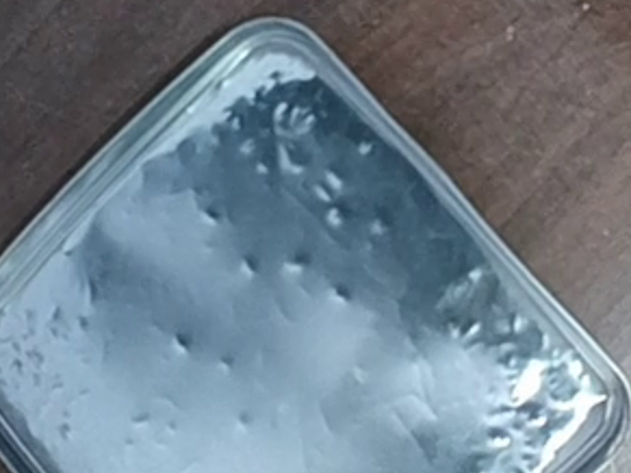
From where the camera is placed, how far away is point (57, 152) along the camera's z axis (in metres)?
0.255

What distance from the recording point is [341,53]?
241 millimetres

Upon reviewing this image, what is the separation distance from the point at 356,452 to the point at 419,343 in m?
0.042

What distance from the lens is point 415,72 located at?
23.8 centimetres

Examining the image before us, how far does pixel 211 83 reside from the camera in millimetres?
243

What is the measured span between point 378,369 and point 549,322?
58 millimetres

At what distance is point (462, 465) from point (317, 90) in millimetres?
133

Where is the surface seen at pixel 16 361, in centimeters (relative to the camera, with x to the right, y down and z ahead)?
(-11.2, 4.6, 25.5)

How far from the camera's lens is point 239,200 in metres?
0.242

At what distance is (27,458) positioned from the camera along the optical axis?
0.254 metres

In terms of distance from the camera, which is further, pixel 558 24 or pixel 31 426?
pixel 31 426

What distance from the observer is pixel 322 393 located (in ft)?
0.780

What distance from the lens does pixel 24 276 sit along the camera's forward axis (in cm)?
25.3

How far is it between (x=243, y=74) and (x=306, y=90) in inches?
0.88

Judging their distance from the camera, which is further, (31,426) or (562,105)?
(31,426)

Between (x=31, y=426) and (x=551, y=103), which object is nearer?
(x=551, y=103)

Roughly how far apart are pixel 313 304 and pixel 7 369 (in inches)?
4.70

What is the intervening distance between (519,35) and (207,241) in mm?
126

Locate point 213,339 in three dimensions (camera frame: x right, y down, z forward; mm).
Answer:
(-34, 35, 243)

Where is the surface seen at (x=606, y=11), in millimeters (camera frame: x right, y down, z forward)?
(99, -77, 229)

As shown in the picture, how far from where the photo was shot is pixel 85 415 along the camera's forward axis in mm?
250
